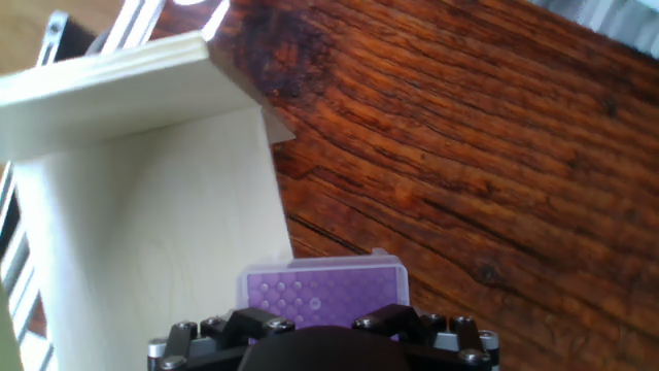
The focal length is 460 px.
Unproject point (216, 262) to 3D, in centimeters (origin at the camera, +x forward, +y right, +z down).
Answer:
(30.4, -7.6, 5.3)

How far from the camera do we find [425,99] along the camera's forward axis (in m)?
0.56

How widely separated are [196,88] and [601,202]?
516 mm

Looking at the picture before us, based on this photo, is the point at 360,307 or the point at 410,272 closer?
the point at 360,307

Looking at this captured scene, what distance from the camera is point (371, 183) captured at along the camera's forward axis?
1.850 feet

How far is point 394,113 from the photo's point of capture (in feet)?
1.85

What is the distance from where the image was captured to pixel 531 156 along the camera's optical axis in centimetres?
56.0

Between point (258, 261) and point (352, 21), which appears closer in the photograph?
point (258, 261)

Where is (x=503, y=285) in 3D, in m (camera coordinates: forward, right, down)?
(0.562, 0.205, 0.126)

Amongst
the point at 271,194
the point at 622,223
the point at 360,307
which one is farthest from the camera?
the point at 622,223

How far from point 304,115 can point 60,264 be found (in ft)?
1.07

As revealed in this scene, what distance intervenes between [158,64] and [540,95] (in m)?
0.49

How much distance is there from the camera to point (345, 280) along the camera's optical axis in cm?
18.0

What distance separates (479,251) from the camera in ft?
1.84

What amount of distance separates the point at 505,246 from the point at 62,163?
1.543 ft

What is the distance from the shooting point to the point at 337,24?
56.3 cm

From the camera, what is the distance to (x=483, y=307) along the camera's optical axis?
22.13 inches

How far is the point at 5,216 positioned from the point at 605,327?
0.74 m

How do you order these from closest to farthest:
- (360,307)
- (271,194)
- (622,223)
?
(360,307) < (271,194) < (622,223)

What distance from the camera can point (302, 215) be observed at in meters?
0.57

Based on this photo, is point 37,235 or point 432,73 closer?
point 37,235

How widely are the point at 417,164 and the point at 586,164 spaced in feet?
0.66

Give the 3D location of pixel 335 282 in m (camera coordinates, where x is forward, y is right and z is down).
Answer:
(0.180, 0.001, 0.039)
